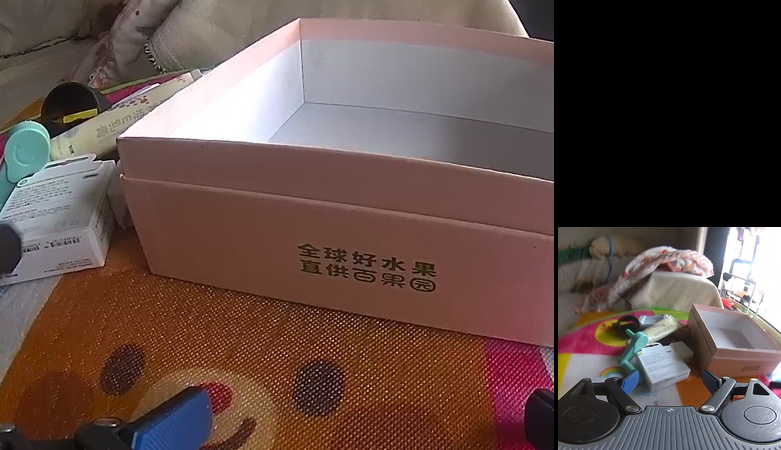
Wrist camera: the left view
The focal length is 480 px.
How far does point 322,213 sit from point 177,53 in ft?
1.13

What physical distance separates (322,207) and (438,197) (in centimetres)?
3.8

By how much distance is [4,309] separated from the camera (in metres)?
0.21

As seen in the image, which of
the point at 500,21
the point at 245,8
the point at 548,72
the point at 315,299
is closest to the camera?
the point at 315,299

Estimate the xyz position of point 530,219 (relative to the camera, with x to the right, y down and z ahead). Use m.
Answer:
(0.074, -0.003, 0.128)

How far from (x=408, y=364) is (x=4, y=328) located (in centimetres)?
17.9

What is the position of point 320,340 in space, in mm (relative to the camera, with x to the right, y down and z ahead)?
(15, 42, 170)

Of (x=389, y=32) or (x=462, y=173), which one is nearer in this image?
(x=462, y=173)

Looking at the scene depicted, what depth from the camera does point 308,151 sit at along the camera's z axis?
0.483ft

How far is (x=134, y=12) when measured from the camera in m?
0.49

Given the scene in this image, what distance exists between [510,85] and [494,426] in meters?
0.23

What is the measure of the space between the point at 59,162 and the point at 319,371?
0.20 m

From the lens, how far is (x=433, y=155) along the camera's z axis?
26.8 centimetres

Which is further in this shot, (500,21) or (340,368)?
(500,21)

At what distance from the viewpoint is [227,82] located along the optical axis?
241 millimetres

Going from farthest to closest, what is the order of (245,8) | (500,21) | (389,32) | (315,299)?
(245,8), (500,21), (389,32), (315,299)

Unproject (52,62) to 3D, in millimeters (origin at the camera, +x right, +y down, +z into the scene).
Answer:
(-475, -343, 881)

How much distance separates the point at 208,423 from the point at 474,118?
0.27 metres

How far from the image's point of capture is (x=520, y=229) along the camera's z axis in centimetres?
13.1

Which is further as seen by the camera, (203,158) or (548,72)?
(548,72)

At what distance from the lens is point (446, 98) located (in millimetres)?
300

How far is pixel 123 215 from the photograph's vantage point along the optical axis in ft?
0.78

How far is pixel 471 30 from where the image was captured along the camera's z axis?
269 millimetres
